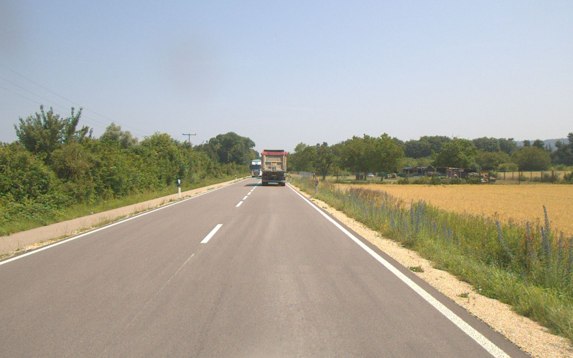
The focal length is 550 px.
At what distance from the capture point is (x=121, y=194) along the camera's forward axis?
33.4m

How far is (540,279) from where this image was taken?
824 centimetres

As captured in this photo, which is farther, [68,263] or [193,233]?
[193,233]

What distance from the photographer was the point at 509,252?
9.72 m

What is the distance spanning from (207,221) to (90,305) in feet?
34.9

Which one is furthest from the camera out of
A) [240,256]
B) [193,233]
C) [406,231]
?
[193,233]

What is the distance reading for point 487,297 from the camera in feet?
24.0

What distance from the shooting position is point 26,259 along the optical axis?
10269 millimetres

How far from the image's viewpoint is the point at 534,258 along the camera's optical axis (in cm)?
877

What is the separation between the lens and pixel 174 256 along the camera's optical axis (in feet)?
33.0

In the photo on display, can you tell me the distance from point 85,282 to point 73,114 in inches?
1388

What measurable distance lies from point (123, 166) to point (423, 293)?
29.1 m

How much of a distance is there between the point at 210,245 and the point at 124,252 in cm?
175

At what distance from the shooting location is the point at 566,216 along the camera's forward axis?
892 inches

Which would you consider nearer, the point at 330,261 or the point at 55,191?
the point at 330,261

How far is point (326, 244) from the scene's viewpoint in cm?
1180

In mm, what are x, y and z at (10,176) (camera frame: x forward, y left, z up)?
(21927, 11039, 83)

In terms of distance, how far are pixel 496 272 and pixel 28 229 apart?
15.7m

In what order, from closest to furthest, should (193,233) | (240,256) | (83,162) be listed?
(240,256) → (193,233) → (83,162)

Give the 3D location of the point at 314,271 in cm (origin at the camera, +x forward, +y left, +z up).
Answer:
(862, -44, -137)

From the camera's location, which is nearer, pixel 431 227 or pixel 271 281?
pixel 271 281

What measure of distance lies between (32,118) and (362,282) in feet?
121

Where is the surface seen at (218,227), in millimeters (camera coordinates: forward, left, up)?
(15058, 1857, -1253)
